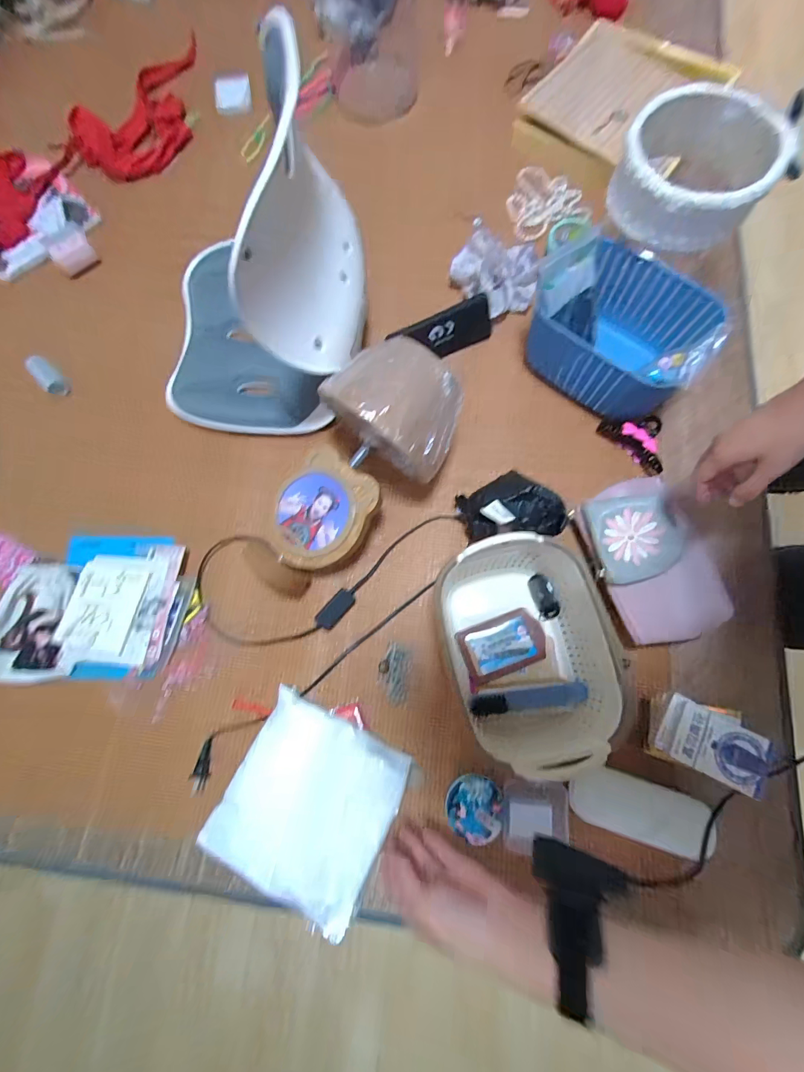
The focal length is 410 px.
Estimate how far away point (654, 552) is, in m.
0.51
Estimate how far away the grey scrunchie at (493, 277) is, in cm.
65.3
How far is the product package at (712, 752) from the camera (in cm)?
43.8
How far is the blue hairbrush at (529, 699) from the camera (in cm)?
50.0
